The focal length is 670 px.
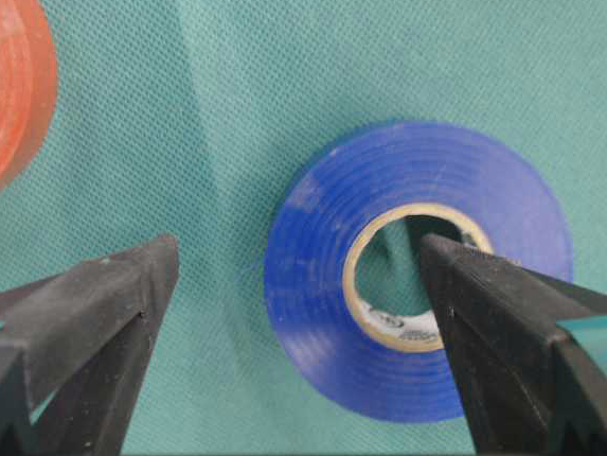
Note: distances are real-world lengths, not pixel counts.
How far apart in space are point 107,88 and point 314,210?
6.1 cm

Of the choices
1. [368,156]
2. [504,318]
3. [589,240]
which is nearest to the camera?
[504,318]

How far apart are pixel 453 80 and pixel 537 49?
23 millimetres

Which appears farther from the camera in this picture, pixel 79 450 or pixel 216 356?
pixel 216 356

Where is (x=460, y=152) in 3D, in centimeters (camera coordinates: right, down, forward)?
(3.6, -1.7, 15.5)

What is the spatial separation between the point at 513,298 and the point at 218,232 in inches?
3.31

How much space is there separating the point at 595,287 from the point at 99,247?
0.436 ft

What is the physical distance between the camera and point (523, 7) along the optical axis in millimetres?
169

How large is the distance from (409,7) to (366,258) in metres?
0.06

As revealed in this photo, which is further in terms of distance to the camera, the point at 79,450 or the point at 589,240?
the point at 589,240

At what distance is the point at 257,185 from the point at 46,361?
0.282ft

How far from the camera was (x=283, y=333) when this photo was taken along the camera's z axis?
160 mm

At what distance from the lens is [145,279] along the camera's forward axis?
140 mm

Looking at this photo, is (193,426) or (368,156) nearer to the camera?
(368,156)

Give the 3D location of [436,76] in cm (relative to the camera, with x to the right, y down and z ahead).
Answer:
(3.4, -3.8, 17.1)

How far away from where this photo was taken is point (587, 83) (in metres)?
0.17

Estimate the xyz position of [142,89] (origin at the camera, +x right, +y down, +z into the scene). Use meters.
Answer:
(-0.040, -0.035, 0.168)

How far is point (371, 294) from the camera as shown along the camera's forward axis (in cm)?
17.8

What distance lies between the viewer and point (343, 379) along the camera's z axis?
162 mm

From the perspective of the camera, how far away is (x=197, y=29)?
16.6 cm

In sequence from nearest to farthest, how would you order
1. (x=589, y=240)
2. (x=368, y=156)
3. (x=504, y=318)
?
(x=504, y=318) → (x=368, y=156) → (x=589, y=240)

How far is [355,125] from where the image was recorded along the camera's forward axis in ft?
0.56

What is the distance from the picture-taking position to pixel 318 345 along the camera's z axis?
0.16 m
